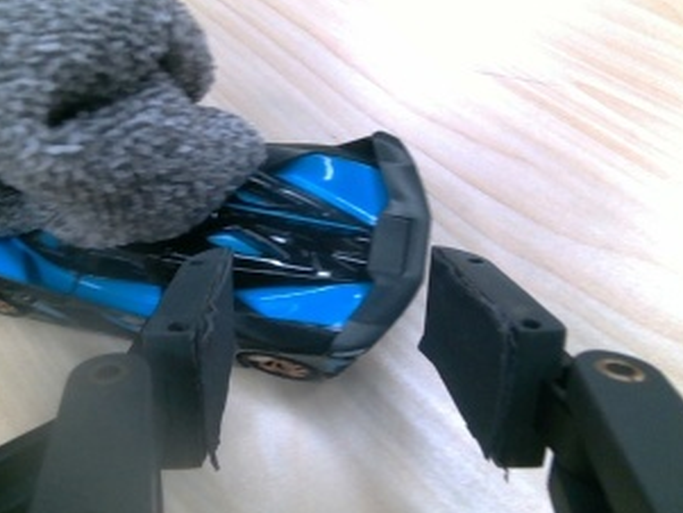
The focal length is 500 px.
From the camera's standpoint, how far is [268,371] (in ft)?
0.450

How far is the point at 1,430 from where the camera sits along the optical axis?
12.9 centimetres

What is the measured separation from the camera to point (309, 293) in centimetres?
12.3

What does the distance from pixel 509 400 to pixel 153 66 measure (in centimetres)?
9.5

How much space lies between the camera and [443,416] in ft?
0.456

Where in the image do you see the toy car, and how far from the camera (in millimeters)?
(284, 266), 126 millimeters

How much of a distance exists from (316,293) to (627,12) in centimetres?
20.1

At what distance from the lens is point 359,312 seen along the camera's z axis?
12.2 centimetres

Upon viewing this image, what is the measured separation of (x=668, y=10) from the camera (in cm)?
22.8

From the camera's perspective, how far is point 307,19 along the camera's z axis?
0.718 feet

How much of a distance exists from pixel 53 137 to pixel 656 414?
0.109 m

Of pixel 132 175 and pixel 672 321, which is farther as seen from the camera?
pixel 672 321

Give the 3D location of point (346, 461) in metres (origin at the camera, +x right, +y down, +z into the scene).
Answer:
(0.001, 0.055, 0.132)

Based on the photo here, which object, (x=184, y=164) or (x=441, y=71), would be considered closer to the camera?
(x=184, y=164)

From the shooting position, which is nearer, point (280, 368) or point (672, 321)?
point (280, 368)

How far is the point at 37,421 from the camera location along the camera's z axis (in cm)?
13.1

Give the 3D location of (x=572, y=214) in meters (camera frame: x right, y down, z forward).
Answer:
(0.077, -0.014, 0.174)

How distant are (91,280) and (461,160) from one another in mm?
130
